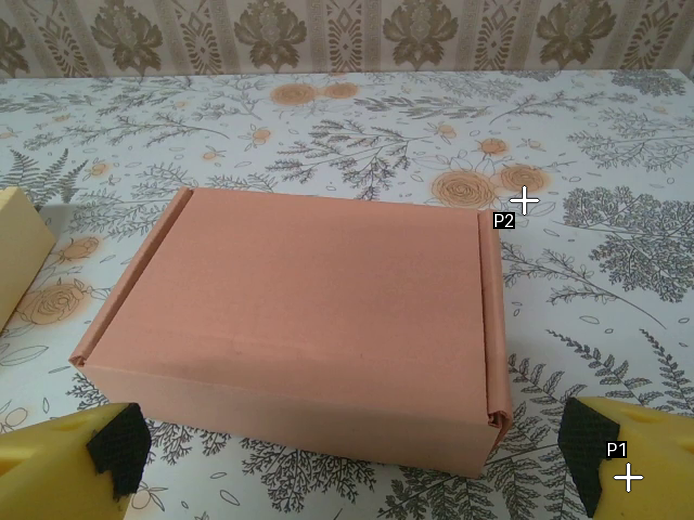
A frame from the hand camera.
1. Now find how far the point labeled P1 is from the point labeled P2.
21.1 centimetres
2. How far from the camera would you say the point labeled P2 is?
26.2 centimetres
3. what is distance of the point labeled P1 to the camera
7.3 centimetres
